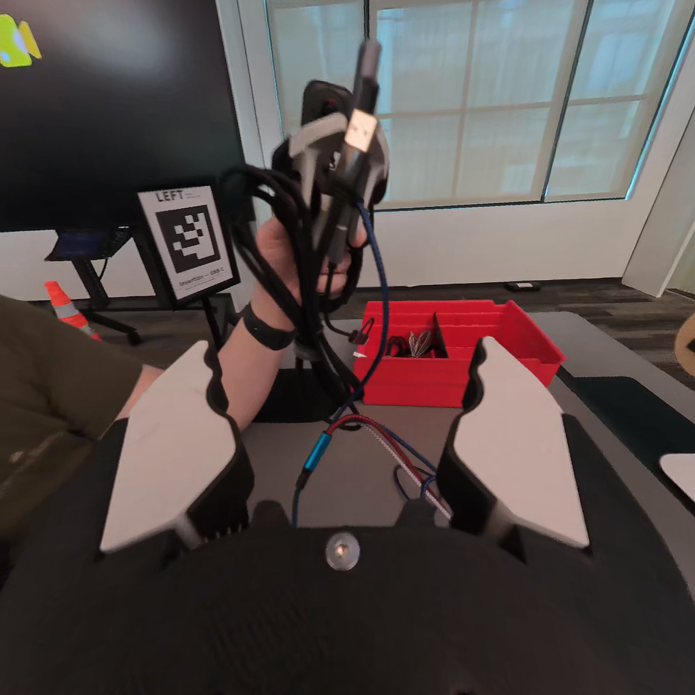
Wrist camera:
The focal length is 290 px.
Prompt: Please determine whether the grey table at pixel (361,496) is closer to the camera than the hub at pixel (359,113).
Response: No

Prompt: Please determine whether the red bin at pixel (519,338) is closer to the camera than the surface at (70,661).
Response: No

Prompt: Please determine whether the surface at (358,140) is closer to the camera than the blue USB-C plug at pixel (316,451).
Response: Yes

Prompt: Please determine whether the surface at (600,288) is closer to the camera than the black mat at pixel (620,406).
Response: No

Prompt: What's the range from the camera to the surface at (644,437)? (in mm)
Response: Approx. 397 mm

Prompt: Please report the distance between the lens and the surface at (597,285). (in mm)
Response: Approx. 2838 mm

